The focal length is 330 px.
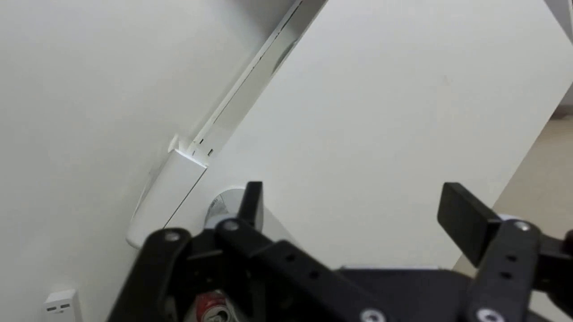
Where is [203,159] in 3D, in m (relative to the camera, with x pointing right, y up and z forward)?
(-0.089, 0.003, 0.340)

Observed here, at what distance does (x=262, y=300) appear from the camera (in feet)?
0.324

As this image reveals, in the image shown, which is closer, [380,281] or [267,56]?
[380,281]

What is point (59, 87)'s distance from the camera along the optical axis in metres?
0.532

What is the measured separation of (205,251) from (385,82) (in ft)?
0.987

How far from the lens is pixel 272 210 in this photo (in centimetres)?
34.6

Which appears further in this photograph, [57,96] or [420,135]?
[57,96]

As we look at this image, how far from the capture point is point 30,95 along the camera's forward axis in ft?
1.709

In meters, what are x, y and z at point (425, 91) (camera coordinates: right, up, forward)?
(0.152, 0.080, 0.369)

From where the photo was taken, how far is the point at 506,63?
39.4 cm

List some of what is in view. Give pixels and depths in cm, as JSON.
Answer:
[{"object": "can", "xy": [214, 306], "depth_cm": 53.3}]

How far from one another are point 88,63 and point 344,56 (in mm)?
439

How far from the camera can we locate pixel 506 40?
0.389 m

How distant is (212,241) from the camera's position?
114 mm

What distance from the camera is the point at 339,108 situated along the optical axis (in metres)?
0.348

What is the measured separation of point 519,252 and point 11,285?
72.5 cm

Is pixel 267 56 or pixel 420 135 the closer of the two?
pixel 420 135

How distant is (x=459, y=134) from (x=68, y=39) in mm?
595
